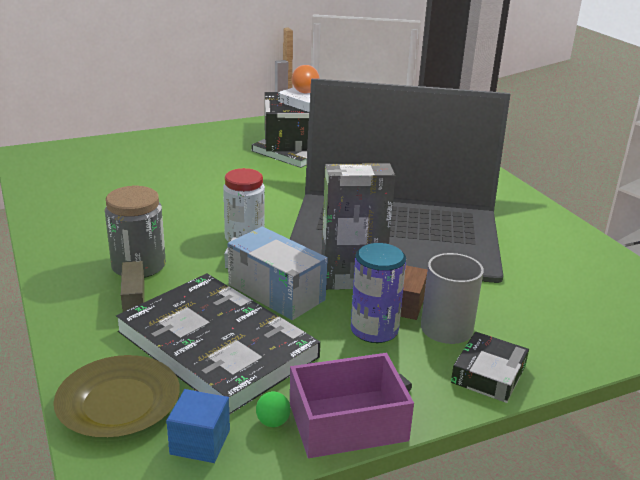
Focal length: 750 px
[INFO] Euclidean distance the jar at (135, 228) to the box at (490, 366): 528 mm
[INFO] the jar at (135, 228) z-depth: 1079 mm
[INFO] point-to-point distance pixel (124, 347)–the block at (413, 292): 395 mm
